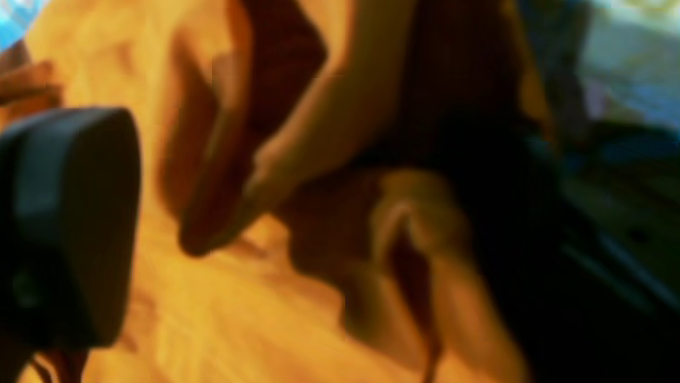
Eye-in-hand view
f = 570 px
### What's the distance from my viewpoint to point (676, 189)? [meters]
0.109

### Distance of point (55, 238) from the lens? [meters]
0.071

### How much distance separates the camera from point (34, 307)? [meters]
0.077

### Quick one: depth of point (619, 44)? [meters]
0.109

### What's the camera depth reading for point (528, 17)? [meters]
0.117

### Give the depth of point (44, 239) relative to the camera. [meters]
0.071

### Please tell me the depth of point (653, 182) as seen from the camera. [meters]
0.111

